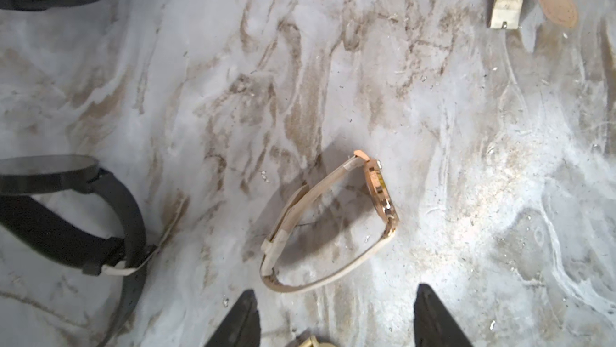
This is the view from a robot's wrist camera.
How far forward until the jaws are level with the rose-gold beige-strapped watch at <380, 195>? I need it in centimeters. 4.6 cm in the pointing direction.
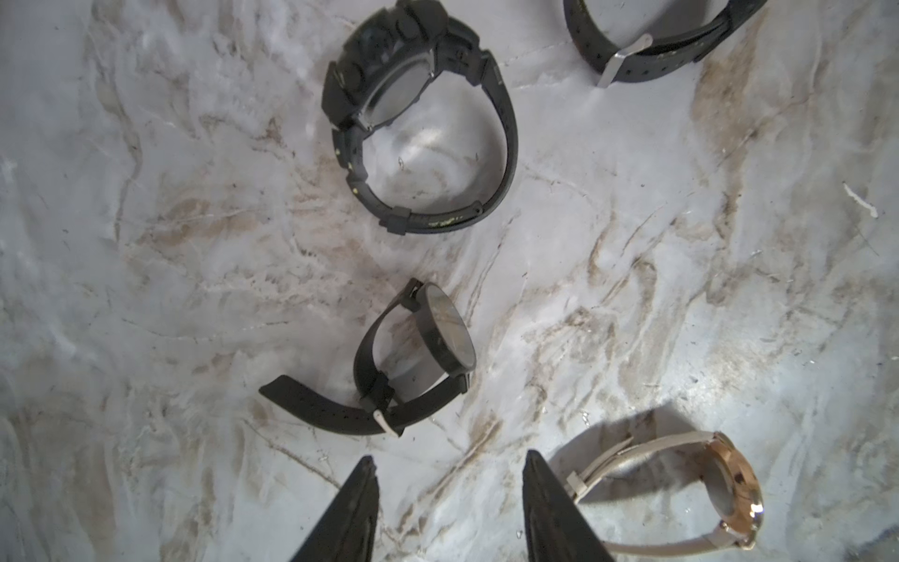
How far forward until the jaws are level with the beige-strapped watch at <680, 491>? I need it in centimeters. 2.8 cm in the pointing direction.
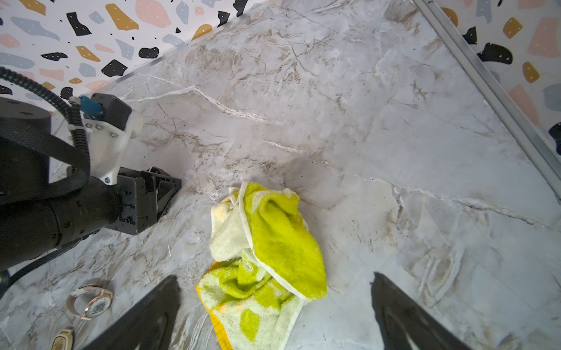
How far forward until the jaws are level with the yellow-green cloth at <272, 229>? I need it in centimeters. 10.7 cm in the pointing direction.
